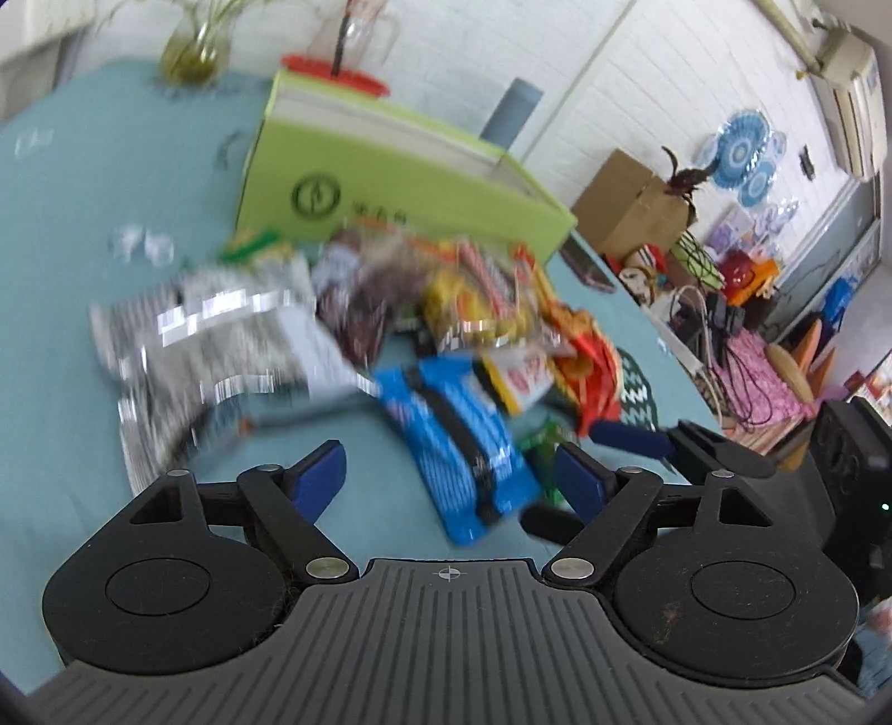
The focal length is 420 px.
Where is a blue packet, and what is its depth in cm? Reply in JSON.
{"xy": [460, 441], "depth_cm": 20.5}
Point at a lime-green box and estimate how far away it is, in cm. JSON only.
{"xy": [335, 154], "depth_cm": 24.5}
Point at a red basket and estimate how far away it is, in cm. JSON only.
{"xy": [299, 64], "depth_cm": 50.1}
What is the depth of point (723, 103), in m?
0.847
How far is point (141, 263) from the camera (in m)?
0.199
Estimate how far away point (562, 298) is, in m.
0.460
